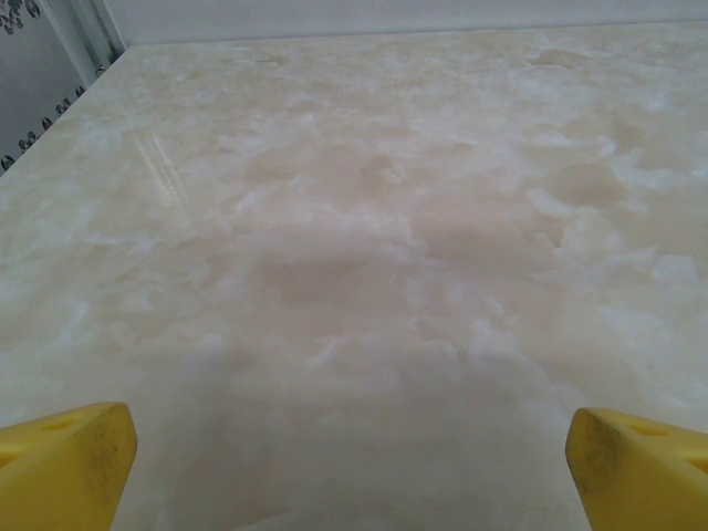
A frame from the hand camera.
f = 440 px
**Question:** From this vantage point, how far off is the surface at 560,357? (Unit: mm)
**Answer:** I'd estimate 163 millimeters.

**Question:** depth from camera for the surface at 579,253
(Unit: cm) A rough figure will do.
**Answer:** Somewhere near 19 centimeters.

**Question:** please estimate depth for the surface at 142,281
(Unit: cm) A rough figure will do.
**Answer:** The camera is 21 centimeters from the surface at 142,281.

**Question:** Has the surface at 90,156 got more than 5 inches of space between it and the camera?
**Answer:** Yes

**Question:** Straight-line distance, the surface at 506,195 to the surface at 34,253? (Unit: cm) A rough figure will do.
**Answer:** It's about 25 centimeters.

